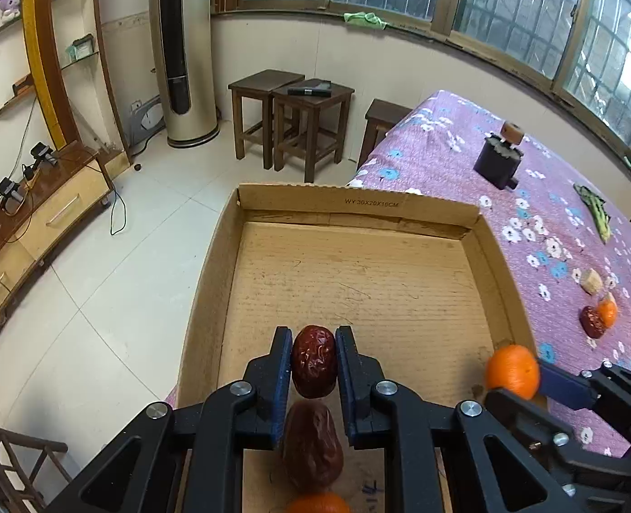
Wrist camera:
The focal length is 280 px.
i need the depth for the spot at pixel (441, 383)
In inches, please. 6.0 in or so.
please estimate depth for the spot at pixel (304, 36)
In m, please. Its depth is about 1.157 m.
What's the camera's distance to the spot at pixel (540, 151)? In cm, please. 47.4 cm.
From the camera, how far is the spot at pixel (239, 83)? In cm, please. About 119.1 cm.
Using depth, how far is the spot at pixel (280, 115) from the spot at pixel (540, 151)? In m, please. Approximately 1.141 m.
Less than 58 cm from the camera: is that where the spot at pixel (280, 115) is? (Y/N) N.
